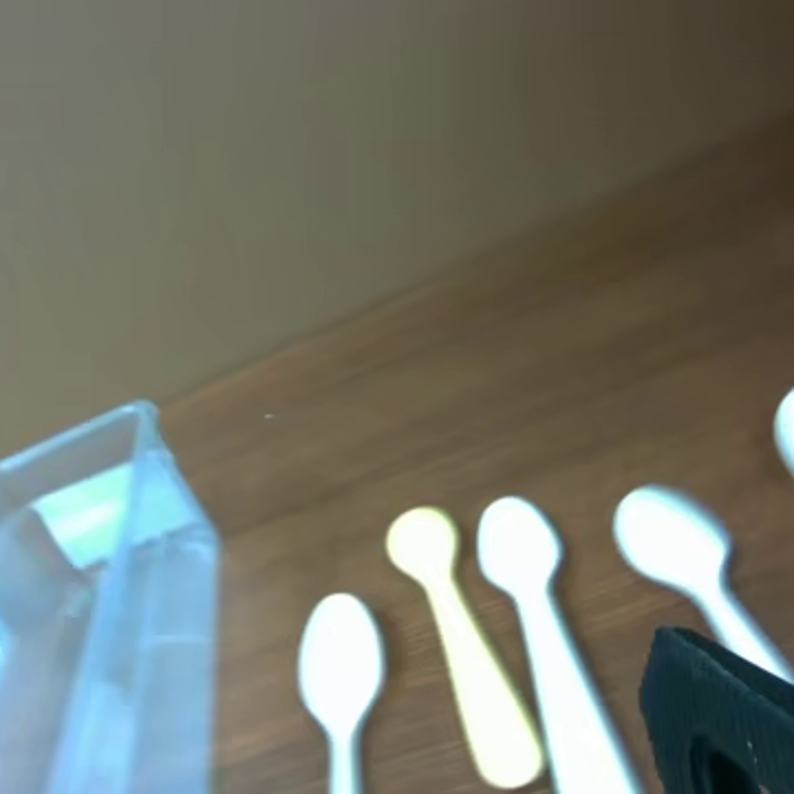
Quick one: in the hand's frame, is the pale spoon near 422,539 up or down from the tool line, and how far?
It's 145 millimetres down.

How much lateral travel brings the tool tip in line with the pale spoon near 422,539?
Just about 62 millimetres right.

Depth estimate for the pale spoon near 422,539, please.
Estimated at 361 millimetres.

